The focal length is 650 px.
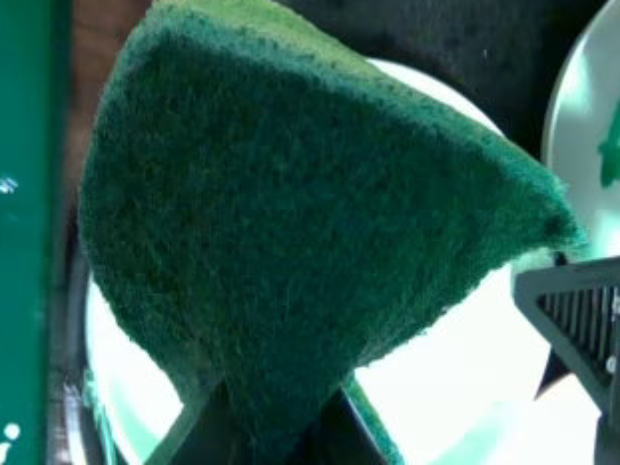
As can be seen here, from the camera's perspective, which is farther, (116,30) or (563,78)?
(563,78)

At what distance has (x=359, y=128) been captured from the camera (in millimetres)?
78

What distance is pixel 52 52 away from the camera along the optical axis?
0.221m

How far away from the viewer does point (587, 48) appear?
0.874ft

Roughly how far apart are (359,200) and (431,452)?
0.740ft

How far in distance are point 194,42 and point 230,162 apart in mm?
16

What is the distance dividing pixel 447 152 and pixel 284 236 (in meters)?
0.023

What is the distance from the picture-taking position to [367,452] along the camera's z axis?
7.3 cm

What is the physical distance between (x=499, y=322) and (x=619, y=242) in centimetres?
7.1

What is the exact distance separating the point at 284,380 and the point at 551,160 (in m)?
0.222

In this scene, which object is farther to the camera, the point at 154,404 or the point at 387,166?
the point at 154,404

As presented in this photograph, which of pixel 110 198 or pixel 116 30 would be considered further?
pixel 116 30

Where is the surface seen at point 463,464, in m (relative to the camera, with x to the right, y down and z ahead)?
(0.062, 0.094, 0.274)

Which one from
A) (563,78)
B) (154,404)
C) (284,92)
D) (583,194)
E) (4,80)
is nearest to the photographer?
(284,92)

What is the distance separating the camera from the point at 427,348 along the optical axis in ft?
0.913

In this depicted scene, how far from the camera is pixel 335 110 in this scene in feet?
0.255

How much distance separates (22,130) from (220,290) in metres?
0.167

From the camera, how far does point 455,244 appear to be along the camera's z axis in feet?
0.270

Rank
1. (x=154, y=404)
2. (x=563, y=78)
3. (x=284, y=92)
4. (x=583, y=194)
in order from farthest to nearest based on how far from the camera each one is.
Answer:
(x=583, y=194) → (x=563, y=78) → (x=154, y=404) → (x=284, y=92)

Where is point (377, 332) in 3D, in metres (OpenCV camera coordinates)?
(0.008, 0.013, 0.084)

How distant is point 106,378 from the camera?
8.64 inches

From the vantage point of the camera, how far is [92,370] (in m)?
0.218

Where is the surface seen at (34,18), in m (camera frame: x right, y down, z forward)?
(-0.097, -0.075, 0.218)
